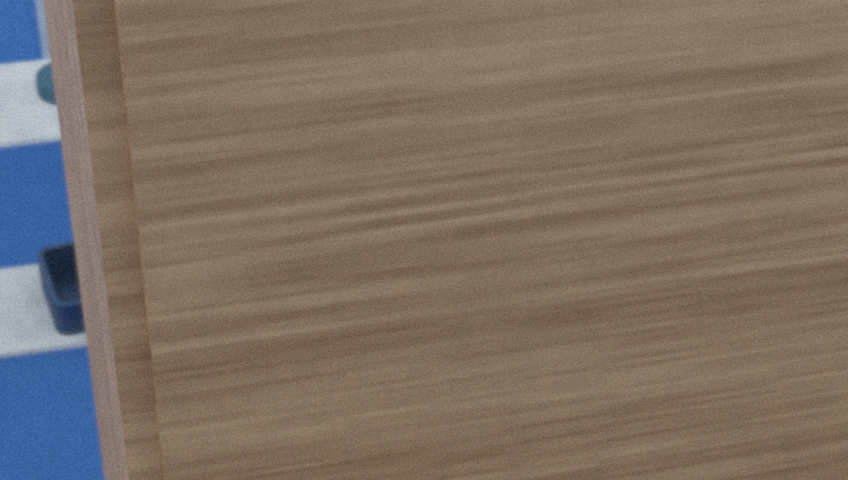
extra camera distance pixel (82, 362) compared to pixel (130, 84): 187 centimetres
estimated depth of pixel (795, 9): 23 centimetres
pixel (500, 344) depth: 25 centimetres
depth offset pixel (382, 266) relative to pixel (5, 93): -177 centimetres
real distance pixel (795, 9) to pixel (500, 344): 6 centimetres
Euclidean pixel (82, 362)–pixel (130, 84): 191 centimetres
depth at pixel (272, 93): 22 centimetres
